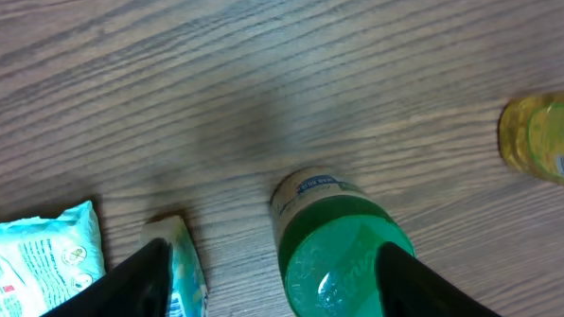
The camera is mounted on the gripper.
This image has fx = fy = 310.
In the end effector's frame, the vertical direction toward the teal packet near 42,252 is down.
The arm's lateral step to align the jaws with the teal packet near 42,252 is 14.2 centimeters left.
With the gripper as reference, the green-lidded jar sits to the right.
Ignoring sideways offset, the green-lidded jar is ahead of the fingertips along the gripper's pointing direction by 3.7 centimeters.
